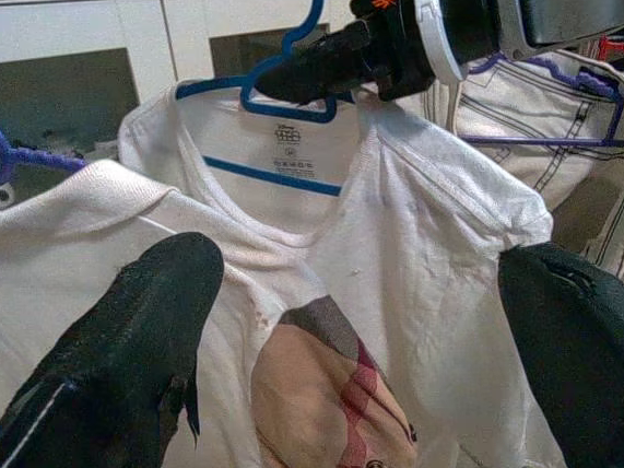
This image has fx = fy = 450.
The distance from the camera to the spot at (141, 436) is 68 millimeters.
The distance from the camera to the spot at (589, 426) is 68 millimeters.
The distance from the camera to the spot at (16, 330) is 257 millimeters.
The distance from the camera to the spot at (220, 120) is 335 millimeters.
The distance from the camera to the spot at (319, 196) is 335 millimeters.
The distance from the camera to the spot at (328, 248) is 306 millimeters.
